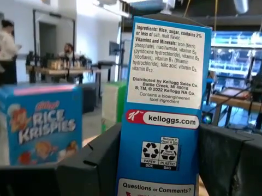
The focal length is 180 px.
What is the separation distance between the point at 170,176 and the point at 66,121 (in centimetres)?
14.7

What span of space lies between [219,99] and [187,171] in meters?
2.176

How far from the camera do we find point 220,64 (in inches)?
143.47

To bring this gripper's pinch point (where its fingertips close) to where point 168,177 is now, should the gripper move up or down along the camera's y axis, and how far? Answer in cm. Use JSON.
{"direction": "down", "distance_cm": 2.0}

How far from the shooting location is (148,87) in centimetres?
9.0

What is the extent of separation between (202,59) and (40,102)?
0.508 ft

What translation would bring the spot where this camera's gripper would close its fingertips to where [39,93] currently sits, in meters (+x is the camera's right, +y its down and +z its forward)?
(-0.103, -0.025, 0.066)

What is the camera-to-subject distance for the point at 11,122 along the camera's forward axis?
164 mm

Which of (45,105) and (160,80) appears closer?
(160,80)

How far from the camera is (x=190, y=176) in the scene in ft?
0.284

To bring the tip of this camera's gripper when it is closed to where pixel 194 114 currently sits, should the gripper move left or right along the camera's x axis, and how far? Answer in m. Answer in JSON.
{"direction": "right", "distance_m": 0.018}

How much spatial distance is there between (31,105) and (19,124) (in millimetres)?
20

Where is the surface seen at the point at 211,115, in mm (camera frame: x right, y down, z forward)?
(1319, 290, 2831)

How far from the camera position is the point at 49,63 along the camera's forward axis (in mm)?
2750

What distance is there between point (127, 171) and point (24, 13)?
3.992 meters

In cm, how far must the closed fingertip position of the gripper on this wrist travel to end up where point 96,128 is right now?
299.1

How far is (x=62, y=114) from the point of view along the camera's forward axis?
195mm

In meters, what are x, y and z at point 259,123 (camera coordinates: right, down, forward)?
(2.244, 0.443, 2.962)

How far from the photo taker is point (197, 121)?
0.089m

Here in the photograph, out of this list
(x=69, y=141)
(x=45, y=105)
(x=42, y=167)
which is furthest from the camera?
(x=69, y=141)

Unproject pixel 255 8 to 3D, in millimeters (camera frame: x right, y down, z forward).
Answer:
(2377, -1702, 3252)

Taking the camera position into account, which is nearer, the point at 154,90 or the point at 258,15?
the point at 154,90

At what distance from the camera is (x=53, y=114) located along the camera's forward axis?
18.8 cm

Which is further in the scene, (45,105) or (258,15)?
(258,15)

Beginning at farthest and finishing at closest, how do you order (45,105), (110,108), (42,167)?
(110,108)
(45,105)
(42,167)

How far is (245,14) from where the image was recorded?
3.349 meters

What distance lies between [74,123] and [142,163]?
0.140 m
